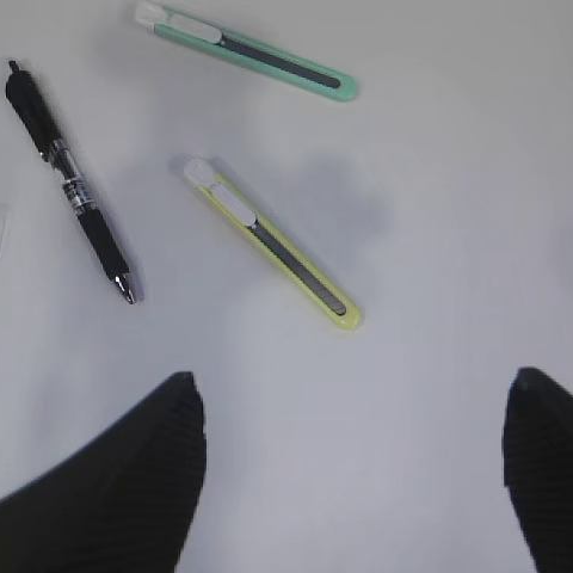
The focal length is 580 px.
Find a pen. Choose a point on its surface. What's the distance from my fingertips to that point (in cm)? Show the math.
Where the fingertips would meet: at (352, 386), depth ≈ 12.1 cm
Pen: at (23, 92), depth ≈ 31.5 cm
Ahead = object depth - fingertip depth = 31.5 - 12.1 = 19.4 cm
Right of the fingertips ≈ -17.7 cm
Down from the fingertips ≈ -11.7 cm
Straight-line distance = √(ahead² + right² + down²) = √(19.4² + (-17.7)² + (-11.7)²) = 28.7 cm
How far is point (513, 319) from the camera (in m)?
0.344
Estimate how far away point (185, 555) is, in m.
0.308
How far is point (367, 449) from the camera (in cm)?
32.5
